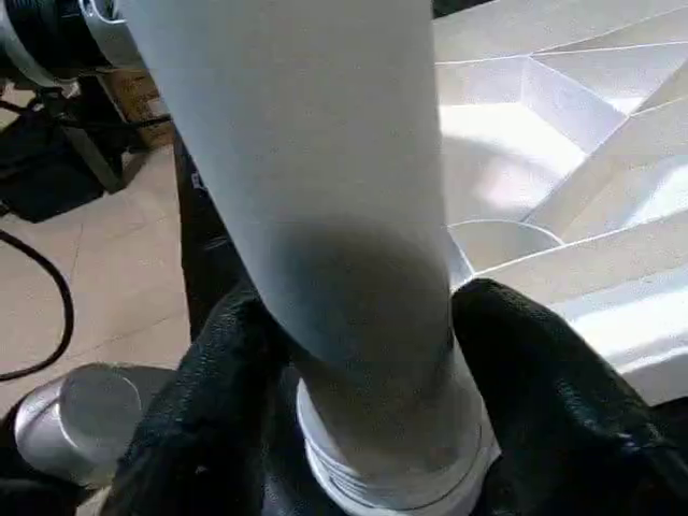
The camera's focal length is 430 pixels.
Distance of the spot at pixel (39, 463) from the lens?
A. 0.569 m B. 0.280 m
B
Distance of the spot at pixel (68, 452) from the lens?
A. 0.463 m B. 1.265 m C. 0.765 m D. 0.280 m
D
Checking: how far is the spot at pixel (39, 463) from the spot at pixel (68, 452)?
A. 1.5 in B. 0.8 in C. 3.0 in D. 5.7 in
B
